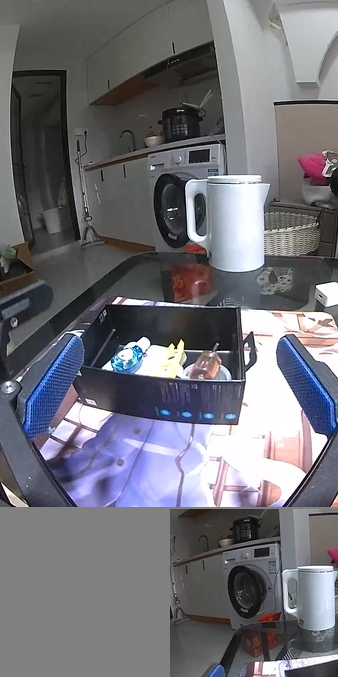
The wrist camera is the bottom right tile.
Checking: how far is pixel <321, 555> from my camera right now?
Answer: 164 cm
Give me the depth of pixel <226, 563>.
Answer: 160 cm
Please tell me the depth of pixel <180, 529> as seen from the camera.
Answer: 240 cm
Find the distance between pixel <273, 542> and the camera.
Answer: 137 cm
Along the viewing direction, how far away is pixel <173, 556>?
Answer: 234 cm
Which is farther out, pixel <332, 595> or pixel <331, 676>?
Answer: pixel <332, 595>
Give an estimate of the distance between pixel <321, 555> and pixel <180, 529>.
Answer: 222 cm
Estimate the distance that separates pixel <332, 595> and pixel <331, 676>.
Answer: 34 cm
